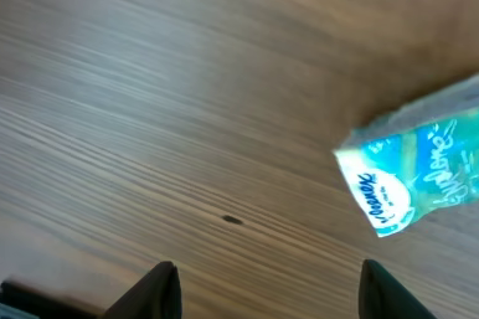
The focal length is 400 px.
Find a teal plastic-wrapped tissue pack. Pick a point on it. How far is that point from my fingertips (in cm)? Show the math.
Where the fingertips would meet: at (265, 282), depth ≈ 9.5 cm
Teal plastic-wrapped tissue pack: at (438, 157), depth ≈ 15.9 cm
Forward = object depth − fingertip depth = 15.9 − 9.5 = 6.4 cm
Right of the fingertips ≈ 6.8 cm
Down from the fingertips ≈ -2.7 cm
Distance = √(forward² + right² + down²) = √(6.4² + 6.8² + (-2.7)²) = 9.7 cm
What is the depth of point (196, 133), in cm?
21.9
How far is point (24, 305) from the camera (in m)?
0.386
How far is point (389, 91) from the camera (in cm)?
18.0
